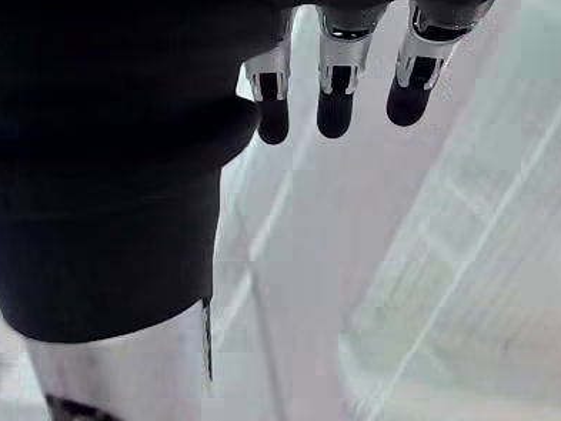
The camera sees the surface at (143, 247) at a depth of 62 mm.
From the viewpoint of this photo, the surface at (337, 122) is 187 mm away.
Comparing how far the surface at (24, 240) and the surface at (481, 2) are from the camera, the farther is the surface at (481, 2).
